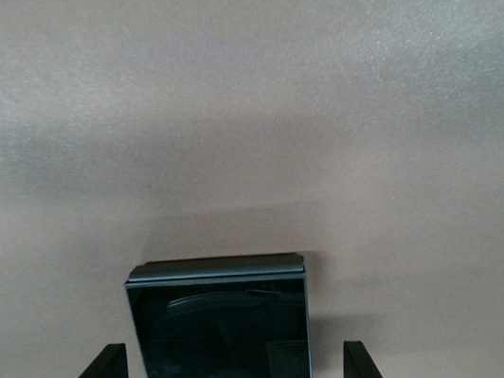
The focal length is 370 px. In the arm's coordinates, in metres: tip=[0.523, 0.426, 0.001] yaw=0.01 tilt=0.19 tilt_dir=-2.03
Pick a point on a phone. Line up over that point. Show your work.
Phone: at (221, 322)
Spot straight below the gripper: (235, 349)
Offset right in the picture ≈ -0.004 m
Offset up in the picture ≈ 0.023 m
Picture right, in the arm's axes = (cos(yaw), sin(yaw)) = (cos(0.01), sin(0.01)) = (1.000, 0.010)
Picture up, in the arm's axes = (-sin(yaw), cos(yaw)) = (-0.010, 1.000)
Move = offset right * picture right + offset up * picture up = -0.004 * (1.000, 0.010) + 0.023 * (-0.010, 1.000) = (-0.004, 0.023) m
Target = tip + move = (0.523, 0.426) + (-0.004, 0.023) = (0.519, 0.449) m
Length of the move = sqrt((-0.004)^2 + 0.023^2) = 0.023 m
Lined up to begin with (within 0.02 m)? 0.023 >= 0.02, so no
